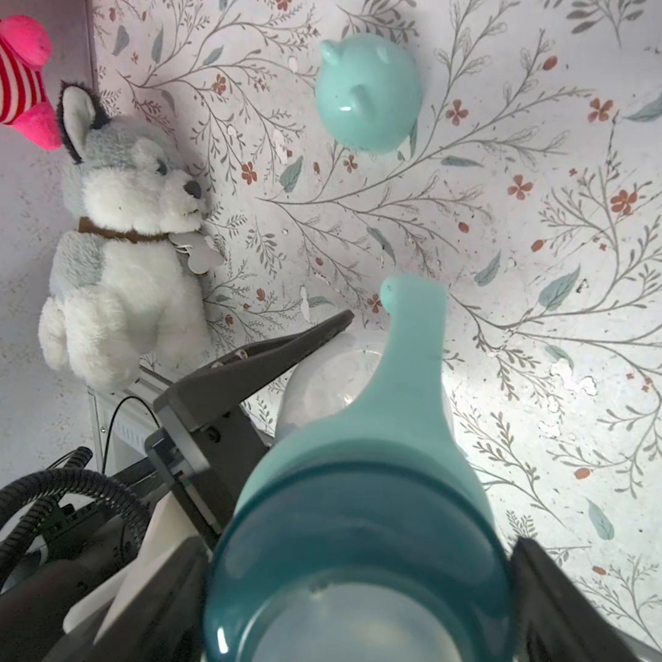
The cap at (x=368, y=90) is located 24.5 centimeters from the end effector's fingertips.
